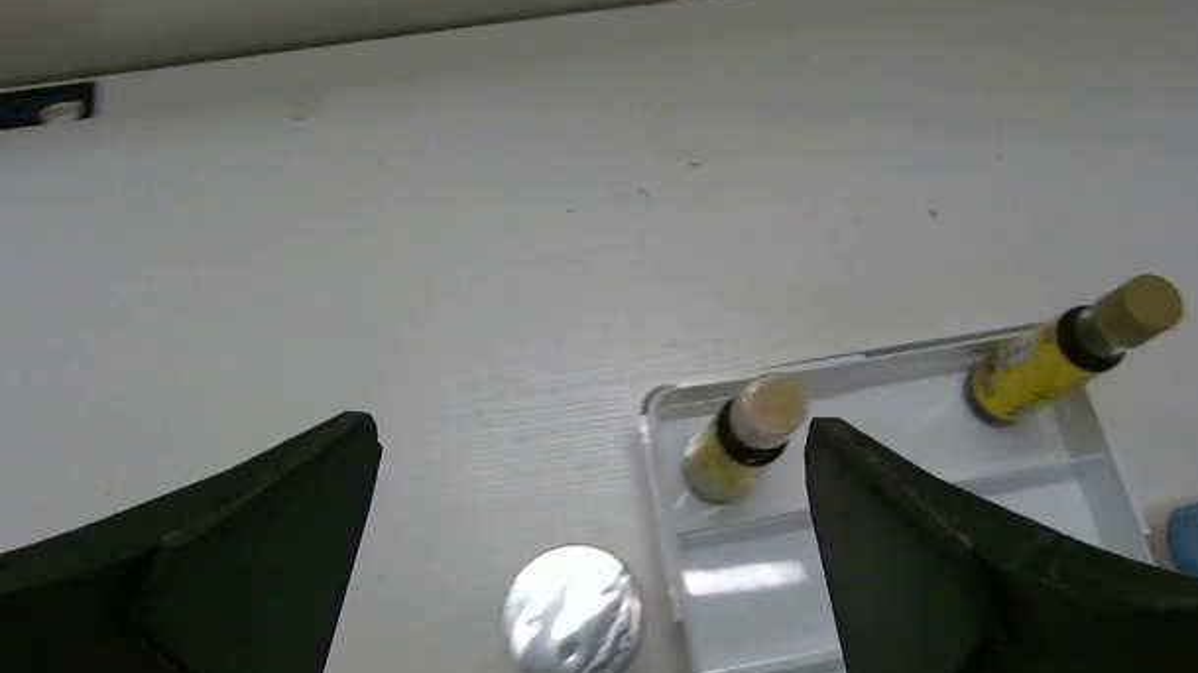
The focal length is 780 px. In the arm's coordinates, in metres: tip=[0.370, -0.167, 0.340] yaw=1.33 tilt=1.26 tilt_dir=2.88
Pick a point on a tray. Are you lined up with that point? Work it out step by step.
Tray: pixel (750, 603)
Going straight down, the gripper lands at: (584, 550)
Error right in the picture ≈ 0.097 m
Error up in the picture ≈ -0.013 m
Picture right, in the arm's axes = (cos(yaw), sin(yaw)) = (cos(1.33), sin(1.33)) = (0.238, 0.971)
Picture up, in the arm's axes = (-sin(yaw), cos(yaw)) = (-0.971, 0.238)
Move = error right × picture right + error up × picture up = 0.097 × (0.238, 0.971) + (-0.013) × (-0.971, 0.238) = (0.036, 0.091) m
Goal = tip + move = (0.370, -0.167) + (0.036, 0.091) = (0.406, -0.076) m
Distance to move = √(0.036² + 0.091²) = 0.098 m
Lined up (within 0.02 m)? 0.098 ≥ 0.02, so no
